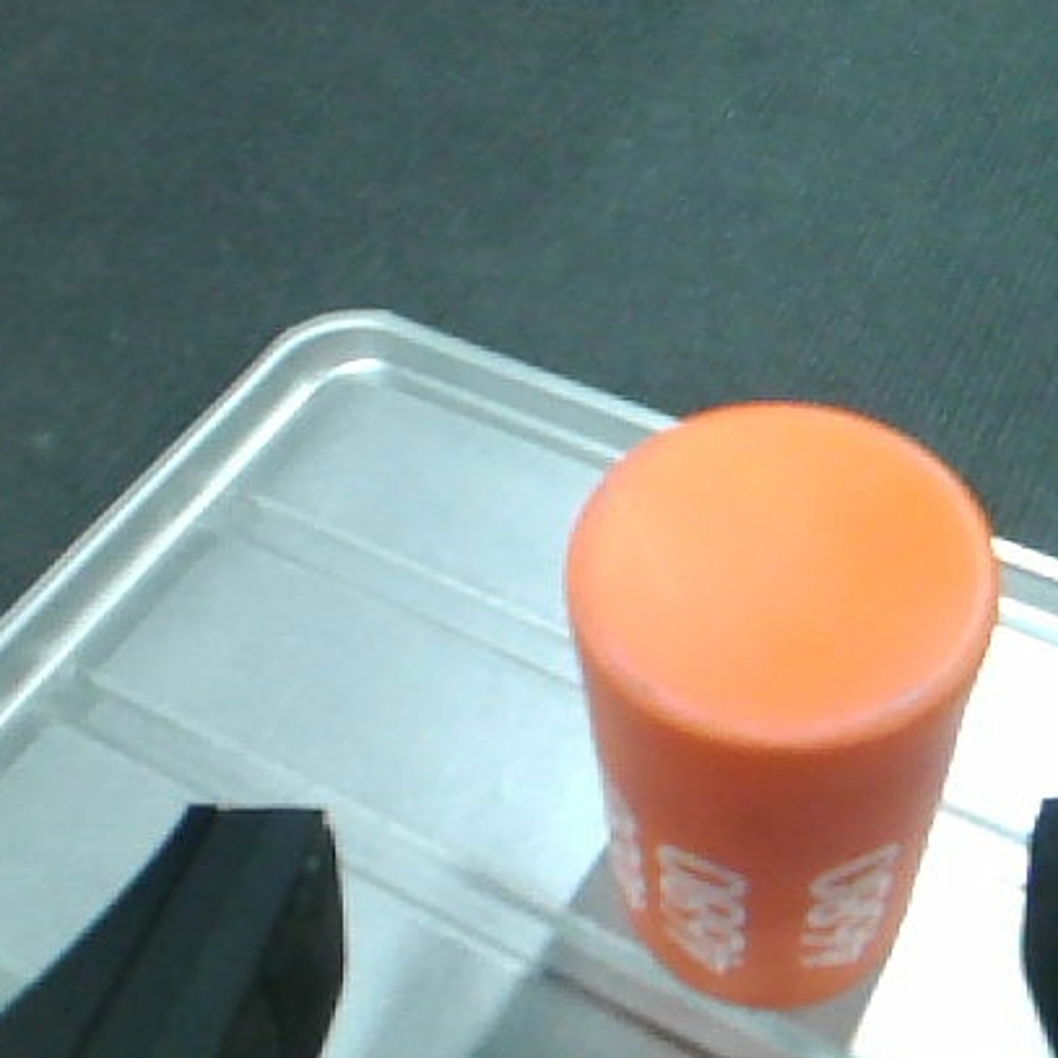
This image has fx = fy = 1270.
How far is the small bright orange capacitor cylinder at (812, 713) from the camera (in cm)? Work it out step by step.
True size ~ 4.4 cm
Edge pixels: (578, 640), (951, 756)
Apparent size = sqrt((951 - 578)**2 + (756 - 640)**2) = 391 px
Distance = focal length * true size / apparent size = 1270 * 4.4 / 391 = 14.3 cm
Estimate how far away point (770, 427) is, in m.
0.151
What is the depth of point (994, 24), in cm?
33.7
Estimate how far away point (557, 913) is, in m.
0.197
